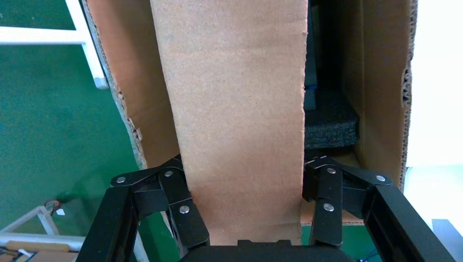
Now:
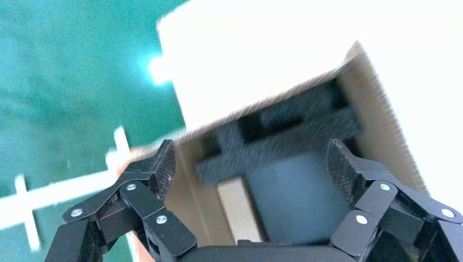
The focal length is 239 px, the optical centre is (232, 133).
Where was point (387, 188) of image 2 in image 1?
on the gripper
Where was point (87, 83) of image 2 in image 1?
out of view
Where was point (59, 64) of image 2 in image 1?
out of view
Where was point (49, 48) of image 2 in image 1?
out of view
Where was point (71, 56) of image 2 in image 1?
out of view
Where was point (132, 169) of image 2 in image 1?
on the gripper
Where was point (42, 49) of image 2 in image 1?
out of view
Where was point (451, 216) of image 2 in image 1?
on the gripper
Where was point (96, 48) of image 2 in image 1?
out of view
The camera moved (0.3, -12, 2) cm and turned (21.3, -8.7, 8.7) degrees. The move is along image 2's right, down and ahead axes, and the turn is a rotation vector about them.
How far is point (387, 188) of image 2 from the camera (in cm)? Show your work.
Same point in image 1: it moves with the camera, so can't triangulate
Depth ≈ 10.3 cm
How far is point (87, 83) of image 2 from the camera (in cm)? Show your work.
Same point in image 1: out of view, so can't triangulate
Depth ≈ 52.0 cm
